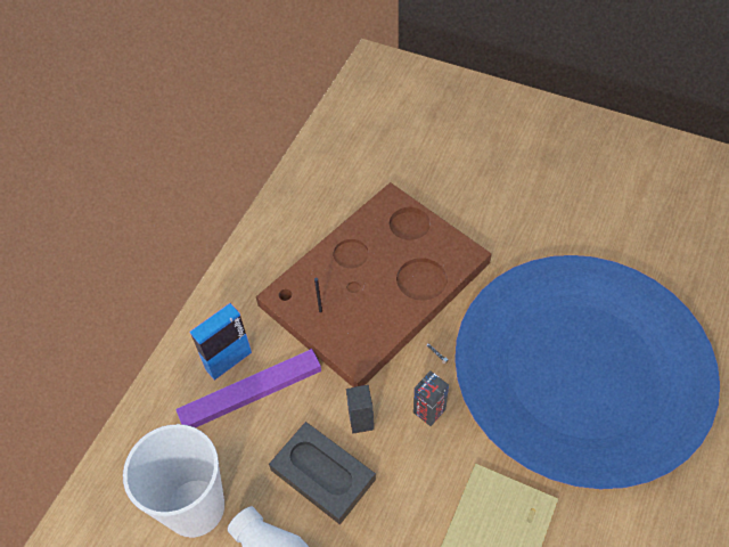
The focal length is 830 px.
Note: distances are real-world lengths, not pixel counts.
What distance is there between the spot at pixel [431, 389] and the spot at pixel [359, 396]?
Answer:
0.068 meters
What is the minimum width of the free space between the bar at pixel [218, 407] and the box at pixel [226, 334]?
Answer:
0.018 meters
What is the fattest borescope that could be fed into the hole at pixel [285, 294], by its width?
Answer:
0.015 meters
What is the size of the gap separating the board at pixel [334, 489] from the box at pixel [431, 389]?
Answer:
0.076 meters
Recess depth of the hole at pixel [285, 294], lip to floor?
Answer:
0.019 meters
